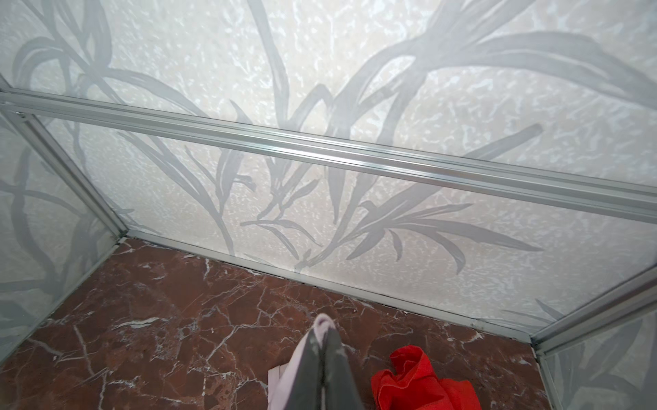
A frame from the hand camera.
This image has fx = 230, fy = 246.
### Work out how far point (185,195) is from the camera's viewpoint. Roughly is fine. Reply in plain English.
The scene depth at point (185,195) is 564 mm.

### Work out how far point (216,313) is from the camera's viewpoint. Roughly is fine. Reply in plain English.
The scene depth at point (216,313) is 562 mm.

### Work out how far point (91,76) is from the camera's viewpoint. Roughly is fine. Reply in plain English.
The scene depth at point (91,76) is 404 mm.

### Work out how far point (238,392) is from the camera's viewpoint. Roughly is fine. Reply in plain English.
The scene depth at point (238,392) is 459 mm.

### Work out how far point (330,314) is from the camera's viewpoint. Roughly is fine. Reply in plain English.
The scene depth at point (330,314) is 563 mm.

### Work out how far point (273,287) is from the camera's viewpoint. Roughly is fine. Reply in plain English.
The scene depth at point (273,287) is 608 mm.

### What's the depth to point (543,124)? Roughly is fine. Reply in plain English.
The depth of point (543,124) is 279 mm.

